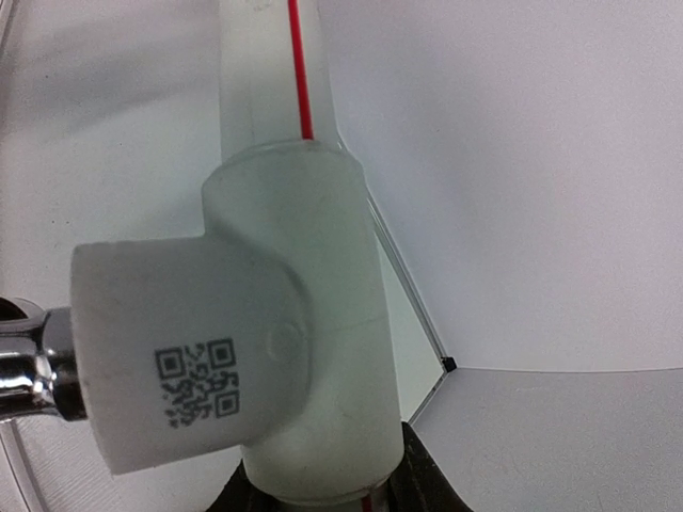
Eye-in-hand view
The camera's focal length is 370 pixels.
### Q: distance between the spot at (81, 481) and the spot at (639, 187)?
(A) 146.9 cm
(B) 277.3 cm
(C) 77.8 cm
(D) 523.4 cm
(C)

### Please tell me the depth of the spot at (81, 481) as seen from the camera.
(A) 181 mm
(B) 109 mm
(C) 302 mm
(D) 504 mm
(C)

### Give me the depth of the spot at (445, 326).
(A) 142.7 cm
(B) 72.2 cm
(B)

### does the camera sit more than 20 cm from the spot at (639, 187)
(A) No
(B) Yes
(B)

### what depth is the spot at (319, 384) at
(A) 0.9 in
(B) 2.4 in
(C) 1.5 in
(B)

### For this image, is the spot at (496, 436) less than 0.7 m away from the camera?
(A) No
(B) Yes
(B)

